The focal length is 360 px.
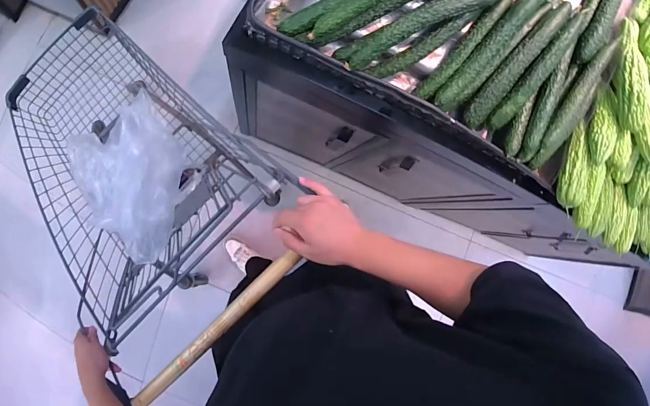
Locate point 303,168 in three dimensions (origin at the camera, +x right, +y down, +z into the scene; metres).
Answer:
(-0.087, -0.138, 1.438)

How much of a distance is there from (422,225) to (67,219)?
5.024ft

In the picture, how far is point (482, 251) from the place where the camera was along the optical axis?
1.79 m

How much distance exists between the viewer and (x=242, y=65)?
692mm

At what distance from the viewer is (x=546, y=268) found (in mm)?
1885

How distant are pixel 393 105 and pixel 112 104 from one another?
2.732 ft

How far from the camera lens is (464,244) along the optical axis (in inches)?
69.20

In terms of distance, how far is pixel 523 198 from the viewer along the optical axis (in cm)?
79.7

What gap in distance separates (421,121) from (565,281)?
2059 millimetres

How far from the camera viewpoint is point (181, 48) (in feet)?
5.01

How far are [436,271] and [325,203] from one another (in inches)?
6.79

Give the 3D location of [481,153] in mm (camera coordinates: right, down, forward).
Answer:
(331, -99, 699)

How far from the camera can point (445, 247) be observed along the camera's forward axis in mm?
1882

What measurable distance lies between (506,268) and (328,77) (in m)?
0.46

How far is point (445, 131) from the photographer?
26.51 inches

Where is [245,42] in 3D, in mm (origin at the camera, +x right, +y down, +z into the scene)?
(-154, -299, 613)

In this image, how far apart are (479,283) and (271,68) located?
55.6 centimetres

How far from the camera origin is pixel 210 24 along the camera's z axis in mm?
1575
